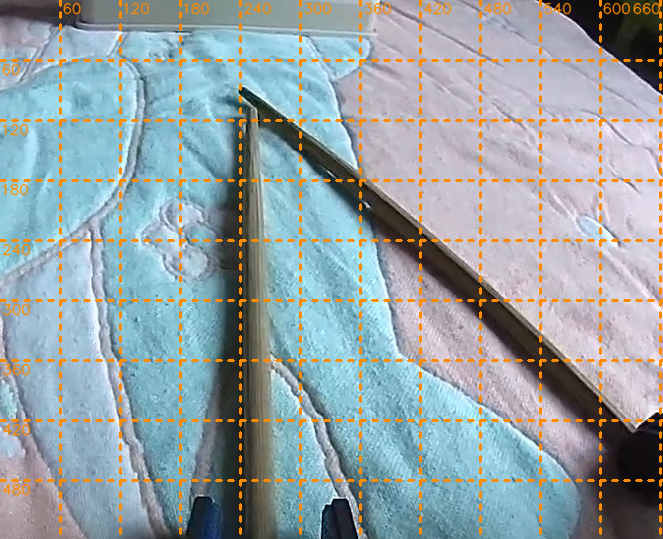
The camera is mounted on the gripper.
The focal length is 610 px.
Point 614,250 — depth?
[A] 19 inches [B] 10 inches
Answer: [B]
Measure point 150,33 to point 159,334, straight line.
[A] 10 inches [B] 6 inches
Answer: [A]
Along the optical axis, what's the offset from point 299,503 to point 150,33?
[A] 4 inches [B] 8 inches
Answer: [B]
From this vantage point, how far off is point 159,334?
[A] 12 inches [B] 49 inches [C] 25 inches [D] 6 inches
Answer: [D]
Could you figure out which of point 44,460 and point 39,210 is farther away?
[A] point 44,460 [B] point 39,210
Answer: [B]
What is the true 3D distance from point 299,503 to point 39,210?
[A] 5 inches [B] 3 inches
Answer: [A]
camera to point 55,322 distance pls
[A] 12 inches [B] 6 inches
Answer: [B]
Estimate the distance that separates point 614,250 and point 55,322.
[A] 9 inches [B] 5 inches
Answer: [A]
